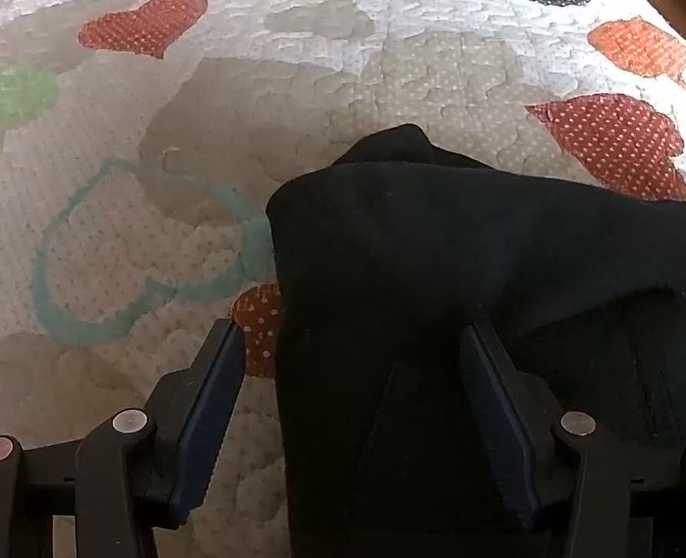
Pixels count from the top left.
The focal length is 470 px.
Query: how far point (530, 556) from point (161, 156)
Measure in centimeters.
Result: 20.3
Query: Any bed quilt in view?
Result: Yes
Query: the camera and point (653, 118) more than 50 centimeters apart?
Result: No
